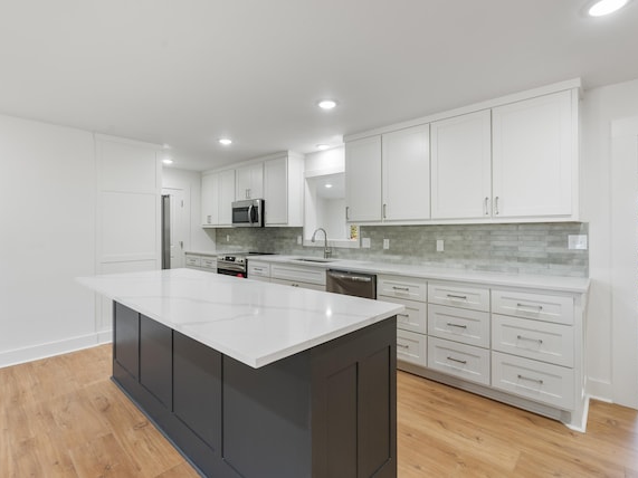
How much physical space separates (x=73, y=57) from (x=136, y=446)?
93.5 inches

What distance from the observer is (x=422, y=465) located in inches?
71.5

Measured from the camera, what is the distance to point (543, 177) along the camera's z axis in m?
2.46

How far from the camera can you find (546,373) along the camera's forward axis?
224cm

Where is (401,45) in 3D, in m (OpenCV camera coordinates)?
(0.47, -1.11, 1.94)

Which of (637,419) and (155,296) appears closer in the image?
(155,296)

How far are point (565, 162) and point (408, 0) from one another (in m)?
1.63

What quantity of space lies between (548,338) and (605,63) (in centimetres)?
179

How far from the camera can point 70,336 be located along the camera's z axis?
345cm

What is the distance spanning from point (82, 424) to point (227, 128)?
277cm

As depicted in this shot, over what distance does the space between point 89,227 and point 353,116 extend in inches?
118

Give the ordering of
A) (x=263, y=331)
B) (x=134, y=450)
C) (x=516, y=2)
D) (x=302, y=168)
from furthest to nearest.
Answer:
(x=302, y=168) → (x=134, y=450) → (x=516, y=2) → (x=263, y=331)

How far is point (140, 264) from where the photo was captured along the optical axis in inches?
157

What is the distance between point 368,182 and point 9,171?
3430mm

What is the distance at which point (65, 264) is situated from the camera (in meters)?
3.40

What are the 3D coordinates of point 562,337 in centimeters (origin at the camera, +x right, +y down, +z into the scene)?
(156, 63, 218)

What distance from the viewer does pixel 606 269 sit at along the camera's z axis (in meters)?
2.50

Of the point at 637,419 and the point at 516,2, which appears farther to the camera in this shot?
the point at 637,419

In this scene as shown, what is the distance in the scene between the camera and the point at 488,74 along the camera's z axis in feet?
7.49

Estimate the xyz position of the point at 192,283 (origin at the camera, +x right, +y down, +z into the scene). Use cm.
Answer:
(-85, 30, 223)

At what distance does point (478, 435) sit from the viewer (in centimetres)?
209

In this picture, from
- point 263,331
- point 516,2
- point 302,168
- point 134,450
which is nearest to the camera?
point 263,331

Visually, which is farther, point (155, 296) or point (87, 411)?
point (87, 411)
